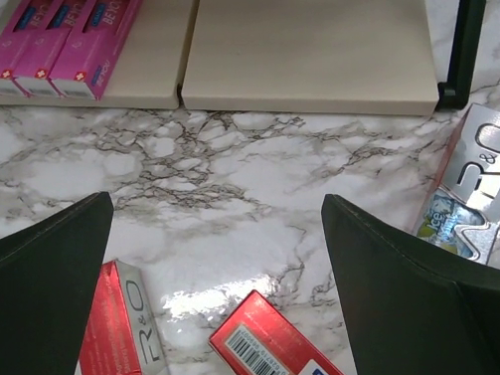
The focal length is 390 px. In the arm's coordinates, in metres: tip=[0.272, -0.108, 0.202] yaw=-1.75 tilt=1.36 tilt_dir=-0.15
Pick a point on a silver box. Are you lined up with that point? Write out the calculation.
Silver box: at (475, 181)
Spot straight below the gripper: (249, 285)
Error right in the image ≈ 0.171 m
Error up in the image ≈ 0.061 m
Image right, in the arm's axes = (cos(yaw), sin(yaw)) = (cos(-1.75), sin(-1.75)) = (-0.178, -0.984)
Image up, in the arm's axes = (-sin(yaw), cos(yaw)) = (0.984, -0.178)
Move = error right × image right + error up × image up = 0.171 × (-0.178, -0.984) + 0.061 × (0.984, -0.178) = (0.030, -0.179) m
Target = tip + move = (0.272, -0.108) + (0.030, -0.179) = (0.302, -0.287) m
Distance to move = √(0.030² + (-0.179)²) = 0.181 m
Lined up (within 0.02 m)? 0.181 ≥ 0.02, so no
